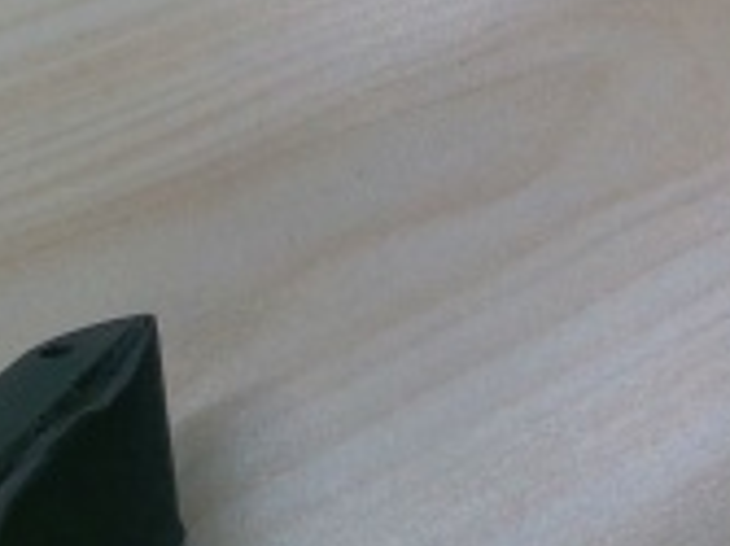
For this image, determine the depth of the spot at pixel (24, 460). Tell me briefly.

About 7.0 centimeters.

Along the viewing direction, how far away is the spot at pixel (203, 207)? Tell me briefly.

I'd say 12.6 centimeters.

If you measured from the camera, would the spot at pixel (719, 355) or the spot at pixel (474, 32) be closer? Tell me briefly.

The spot at pixel (719, 355).

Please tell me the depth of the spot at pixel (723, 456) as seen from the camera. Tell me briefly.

The spot at pixel (723, 456) sits about 10.2 centimeters away.

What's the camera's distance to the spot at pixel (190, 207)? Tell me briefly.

12.6 centimeters or so.

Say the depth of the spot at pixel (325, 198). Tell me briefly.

It's about 12.5 centimeters away.

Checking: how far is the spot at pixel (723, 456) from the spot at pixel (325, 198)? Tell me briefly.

approx 5.9 centimeters

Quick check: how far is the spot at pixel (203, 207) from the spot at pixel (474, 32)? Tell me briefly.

The distance is about 4.6 centimeters.

